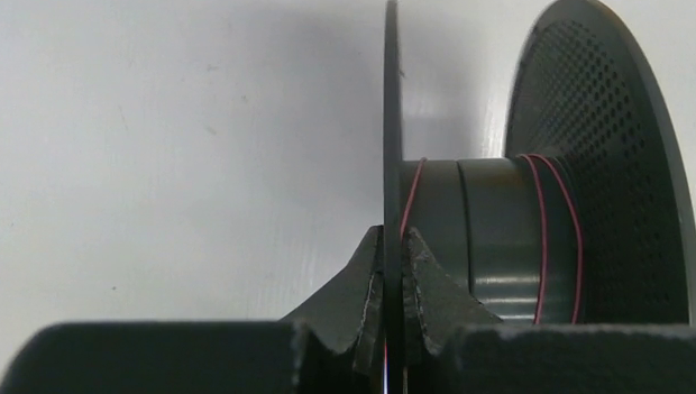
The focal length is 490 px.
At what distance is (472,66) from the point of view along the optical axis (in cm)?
30.6

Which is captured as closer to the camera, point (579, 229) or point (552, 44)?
point (579, 229)

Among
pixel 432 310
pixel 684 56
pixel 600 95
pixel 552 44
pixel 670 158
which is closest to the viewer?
pixel 432 310

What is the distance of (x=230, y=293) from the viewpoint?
1.163 feet

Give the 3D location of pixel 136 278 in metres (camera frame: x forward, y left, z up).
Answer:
(0.359, 0.145, -0.057)

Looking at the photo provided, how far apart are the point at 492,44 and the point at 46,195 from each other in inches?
12.38

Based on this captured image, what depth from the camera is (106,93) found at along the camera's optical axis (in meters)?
0.334

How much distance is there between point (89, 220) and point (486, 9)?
301mm

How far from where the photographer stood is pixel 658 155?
108 mm

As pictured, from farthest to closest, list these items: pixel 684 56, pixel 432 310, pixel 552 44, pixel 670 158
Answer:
pixel 684 56 > pixel 552 44 > pixel 670 158 > pixel 432 310

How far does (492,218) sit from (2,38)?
1.109ft

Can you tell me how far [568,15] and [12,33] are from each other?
13.38 inches

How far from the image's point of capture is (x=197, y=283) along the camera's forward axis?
35.6 centimetres

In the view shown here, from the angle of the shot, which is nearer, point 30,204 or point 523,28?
point 523,28

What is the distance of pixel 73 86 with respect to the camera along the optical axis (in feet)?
1.099

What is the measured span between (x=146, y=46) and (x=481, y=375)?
341 millimetres

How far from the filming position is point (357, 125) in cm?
32.1

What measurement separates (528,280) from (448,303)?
3.12 inches

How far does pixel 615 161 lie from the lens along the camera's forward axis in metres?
0.127

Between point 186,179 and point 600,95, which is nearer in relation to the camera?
point 600,95

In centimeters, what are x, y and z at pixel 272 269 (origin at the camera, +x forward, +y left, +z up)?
(34.8, 5.1, -5.0)

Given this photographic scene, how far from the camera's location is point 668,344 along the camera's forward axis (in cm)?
3.1

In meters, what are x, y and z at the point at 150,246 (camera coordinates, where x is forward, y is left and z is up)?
(0.353, 0.134, -0.033)
